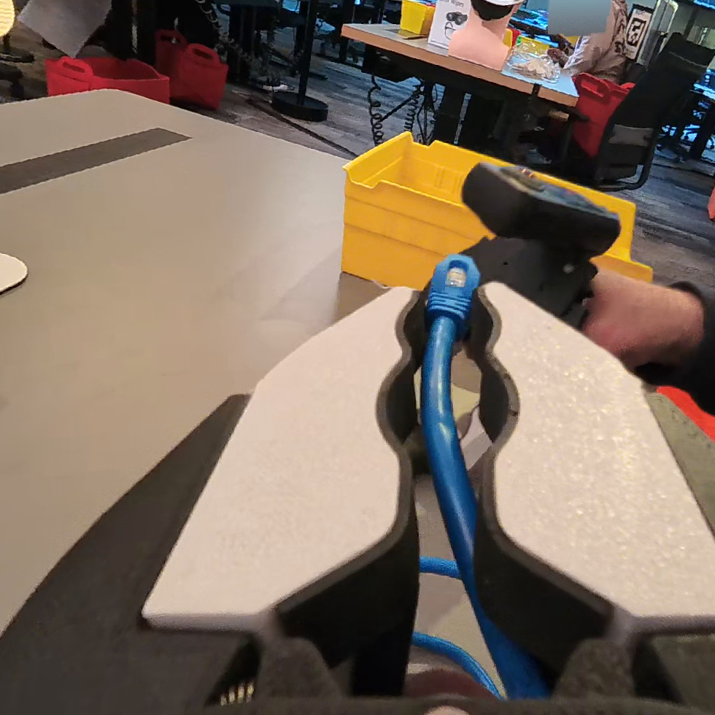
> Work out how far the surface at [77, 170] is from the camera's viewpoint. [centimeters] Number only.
66.1
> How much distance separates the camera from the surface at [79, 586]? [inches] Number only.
2.9
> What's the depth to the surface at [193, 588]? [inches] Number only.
2.8
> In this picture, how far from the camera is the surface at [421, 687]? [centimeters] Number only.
25.7
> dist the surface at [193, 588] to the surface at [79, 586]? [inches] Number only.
0.5
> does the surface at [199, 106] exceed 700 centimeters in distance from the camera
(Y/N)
N
